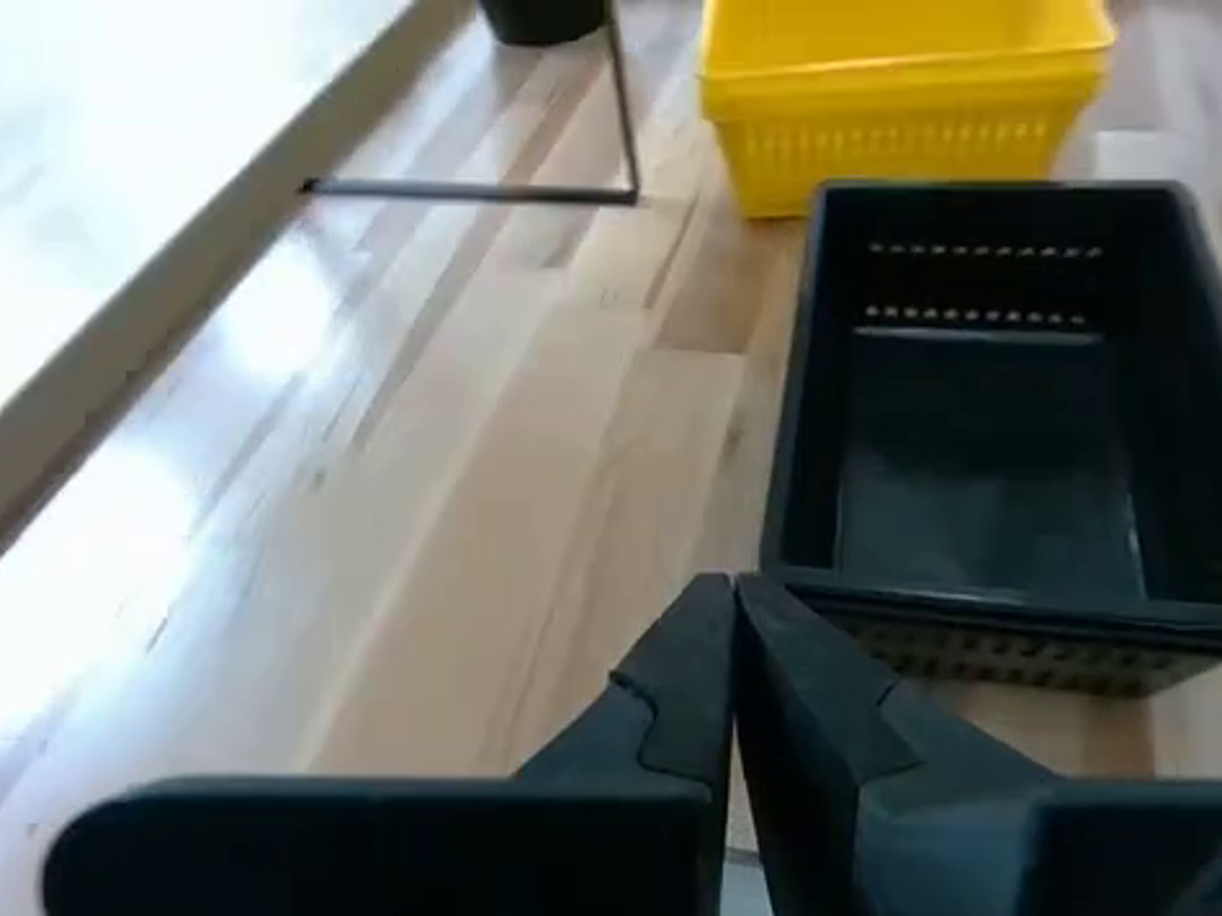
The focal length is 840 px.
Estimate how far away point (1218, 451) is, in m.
0.206
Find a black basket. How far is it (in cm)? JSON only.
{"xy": [1035, 523], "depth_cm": 25.0}
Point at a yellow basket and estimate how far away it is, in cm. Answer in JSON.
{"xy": [857, 88], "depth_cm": 31.7}
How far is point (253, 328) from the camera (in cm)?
37.7
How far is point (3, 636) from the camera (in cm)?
28.4
